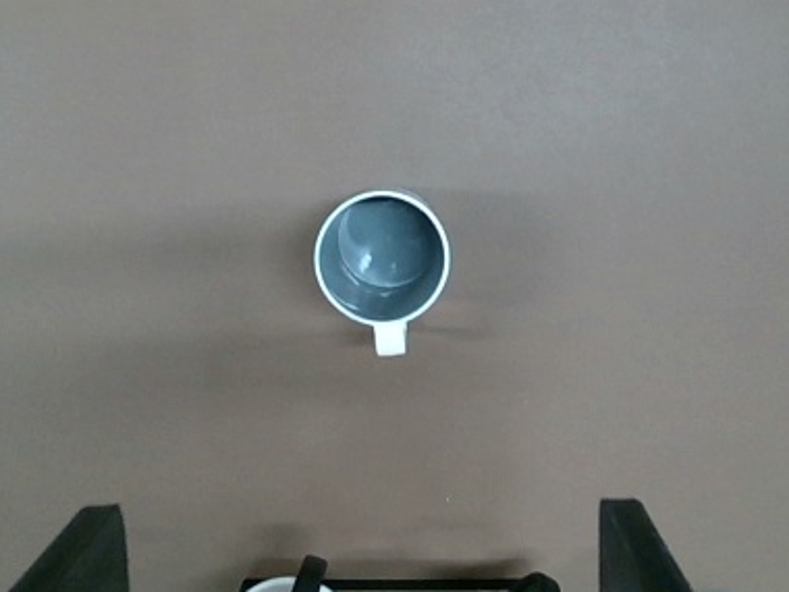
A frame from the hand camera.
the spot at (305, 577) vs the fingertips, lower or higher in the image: lower
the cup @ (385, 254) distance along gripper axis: 41.4 centimetres
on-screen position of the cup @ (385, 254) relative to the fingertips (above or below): above
